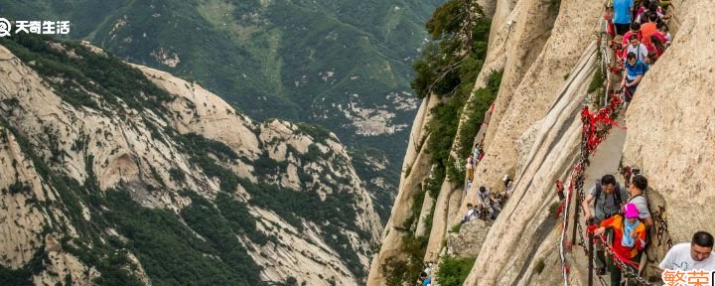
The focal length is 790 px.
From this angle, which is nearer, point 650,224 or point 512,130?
point 650,224

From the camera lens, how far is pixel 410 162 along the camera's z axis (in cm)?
4491

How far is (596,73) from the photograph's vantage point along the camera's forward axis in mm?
21706

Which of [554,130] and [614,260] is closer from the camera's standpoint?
[614,260]

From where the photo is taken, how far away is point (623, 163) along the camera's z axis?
52.3 ft

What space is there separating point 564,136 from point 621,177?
4.36 meters

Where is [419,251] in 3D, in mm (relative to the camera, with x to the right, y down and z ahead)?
(2859, 4983, 36009)

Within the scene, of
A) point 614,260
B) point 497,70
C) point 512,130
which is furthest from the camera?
point 497,70

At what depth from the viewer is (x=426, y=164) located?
1652 inches

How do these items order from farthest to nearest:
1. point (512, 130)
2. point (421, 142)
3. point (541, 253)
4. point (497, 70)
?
point (421, 142) → point (497, 70) → point (512, 130) → point (541, 253)

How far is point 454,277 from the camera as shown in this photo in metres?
25.4

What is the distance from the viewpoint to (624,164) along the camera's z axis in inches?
624

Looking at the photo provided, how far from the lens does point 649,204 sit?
45.7 ft

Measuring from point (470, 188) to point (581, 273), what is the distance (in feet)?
50.7

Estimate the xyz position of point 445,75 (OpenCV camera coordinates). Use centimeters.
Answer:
(481, -366, 4284)

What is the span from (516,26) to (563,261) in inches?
706

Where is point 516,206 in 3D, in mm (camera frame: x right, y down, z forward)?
(4164, 1644, 20490)

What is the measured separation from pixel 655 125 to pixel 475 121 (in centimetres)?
1851

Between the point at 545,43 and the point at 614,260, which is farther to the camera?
the point at 545,43

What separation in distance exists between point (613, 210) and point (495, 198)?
40.0 ft

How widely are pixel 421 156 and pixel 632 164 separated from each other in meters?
26.9

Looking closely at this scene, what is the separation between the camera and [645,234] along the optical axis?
42.9 feet

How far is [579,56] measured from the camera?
992 inches
